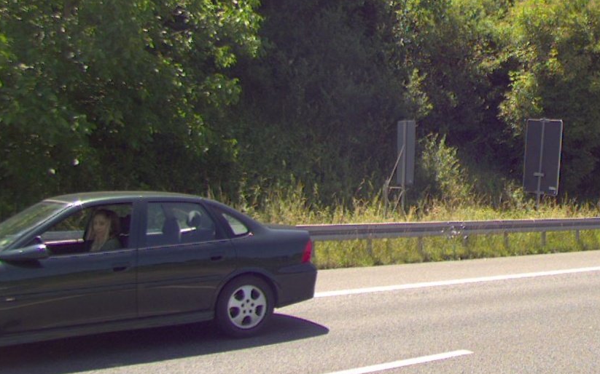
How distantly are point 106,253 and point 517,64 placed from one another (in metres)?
21.2

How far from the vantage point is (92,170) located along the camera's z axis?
16.5m

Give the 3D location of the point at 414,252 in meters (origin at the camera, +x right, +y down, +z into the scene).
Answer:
(2.47, 1.38, 15.43)

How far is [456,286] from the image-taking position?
10.8m

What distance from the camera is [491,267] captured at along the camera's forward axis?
43.9 ft

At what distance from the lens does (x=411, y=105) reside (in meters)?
22.7

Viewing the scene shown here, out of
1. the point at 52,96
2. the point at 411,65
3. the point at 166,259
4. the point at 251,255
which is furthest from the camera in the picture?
the point at 411,65

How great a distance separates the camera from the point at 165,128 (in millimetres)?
16878

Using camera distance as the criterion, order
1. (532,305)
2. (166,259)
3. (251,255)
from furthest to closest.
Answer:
(532,305) > (251,255) > (166,259)

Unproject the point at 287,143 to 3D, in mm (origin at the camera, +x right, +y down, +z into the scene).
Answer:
(-283, -1123, 19750)

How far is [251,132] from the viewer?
1967 centimetres

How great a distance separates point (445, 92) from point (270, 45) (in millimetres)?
7258

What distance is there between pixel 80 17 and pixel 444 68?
12977 mm

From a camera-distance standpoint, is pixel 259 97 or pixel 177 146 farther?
pixel 259 97

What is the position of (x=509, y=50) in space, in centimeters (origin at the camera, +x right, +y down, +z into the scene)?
(750, -476, 2522)

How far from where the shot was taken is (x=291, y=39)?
23.9m

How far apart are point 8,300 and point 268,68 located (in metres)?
18.3

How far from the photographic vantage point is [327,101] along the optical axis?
20.3 m

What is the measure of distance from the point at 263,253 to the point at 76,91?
10.4m

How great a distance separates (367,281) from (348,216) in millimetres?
6531

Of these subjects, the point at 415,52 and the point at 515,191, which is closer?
the point at 515,191

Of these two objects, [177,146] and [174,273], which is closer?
[174,273]

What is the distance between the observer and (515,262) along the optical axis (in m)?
14.2
